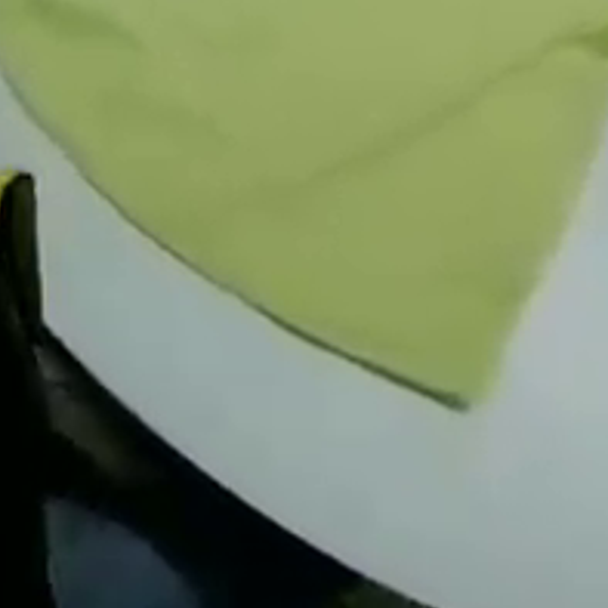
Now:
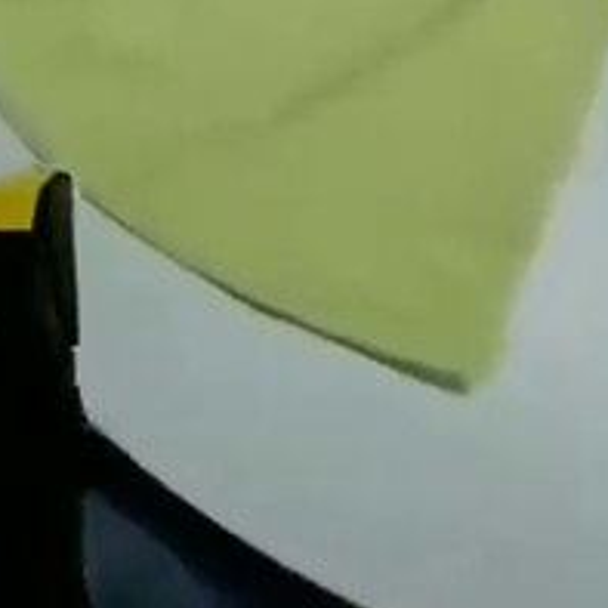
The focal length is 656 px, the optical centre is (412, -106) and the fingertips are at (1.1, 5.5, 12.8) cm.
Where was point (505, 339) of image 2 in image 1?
[501, 370]
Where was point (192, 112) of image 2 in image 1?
[238, 163]
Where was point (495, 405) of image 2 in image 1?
[492, 424]
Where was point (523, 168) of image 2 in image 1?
[519, 236]
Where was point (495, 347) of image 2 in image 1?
[492, 375]
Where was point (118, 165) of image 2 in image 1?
[168, 203]
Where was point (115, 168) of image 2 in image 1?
[165, 205]
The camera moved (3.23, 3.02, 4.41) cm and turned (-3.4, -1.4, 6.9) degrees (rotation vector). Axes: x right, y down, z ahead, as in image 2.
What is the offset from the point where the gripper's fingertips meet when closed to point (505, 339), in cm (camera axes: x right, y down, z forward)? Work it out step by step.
In image 1: (501, 370)
Lens distortion: too large to triangulate
Depth: about 16.9 cm
Right of the camera: about 2.9 cm
Down from the camera: about 13.9 cm
From the fingertips = (right, down, depth) - fingertips = (2.9, 13.9, 16.9) - (1.1, 5.5, 12.8) = (1.8, 8.4, 4.1) cm
Is that point where the fingertips would close? no
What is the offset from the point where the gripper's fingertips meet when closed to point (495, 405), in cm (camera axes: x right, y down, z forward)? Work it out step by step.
In image 1: (492, 424)
Lens distortion: too large to triangulate
Depth: about 15.0 cm
Right of the camera: about 2.5 cm
Down from the camera: about 15.2 cm
From the fingertips = (right, down, depth) - fingertips = (2.5, 15.2, 15.0) - (1.1, 5.5, 12.8) = (1.4, 9.7, 2.2) cm
Is that point where the fingertips would close? no
